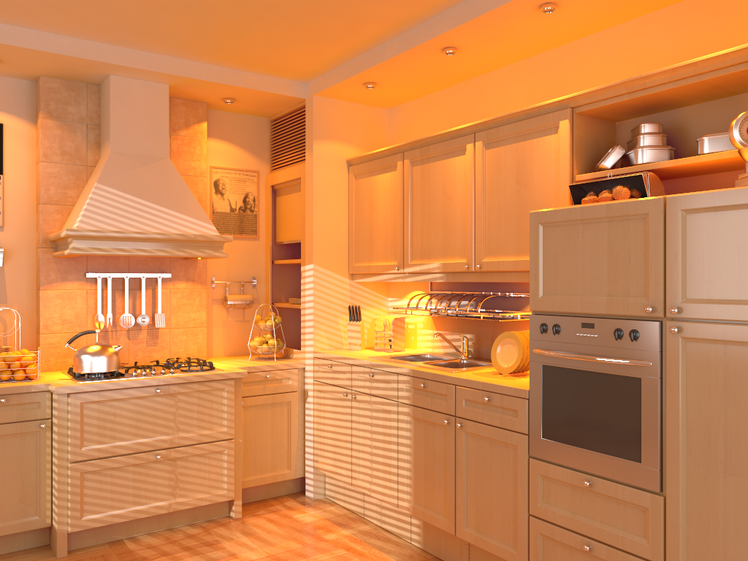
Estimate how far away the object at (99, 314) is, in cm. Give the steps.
Edge pixels: (100, 276), (99, 330)
Actual size ≈ 32.1 cm
Size in pixels = √((100 − 99)² + (330 − 276)²) = 54 px
Focal length ≈ 650 px
Depth = focal length × actual size ÷ size in pixels = 650 × 32.1 ÷ 54 = 386.4 cm
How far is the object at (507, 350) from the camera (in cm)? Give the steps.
Edge pixels: (509, 331), (509, 373)
Actual size ≈ 20.2 cm
Size in pixels = 373 − 331 = 42 px
Depth = focal length × actual size ÷ size in pixels = 650 × 20.2 ÷ 42 = 312.6 cm
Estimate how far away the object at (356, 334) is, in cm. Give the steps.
Edge pixels: (354, 321), (357, 350)
Actual size ≈ 19.2 cm
Size in pixels = √((357 − 354)² + (350 − 321)²) = 29 px
Depth = focal length × actual size ÷ size in pixels = 650 × 19.2 ÷ 29 = 430.3 cm
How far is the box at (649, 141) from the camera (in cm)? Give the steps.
Edge pixels: (627, 144), (666, 137)
Actual size ≈ 17.1 cm
Size in pixels = √((666 − 627)² + (144 − 137)²) = 40 px
Depth = focal length × actual size ÷ size in pixels = 650 × 17.1 ÷ 40 = 277.9 cm
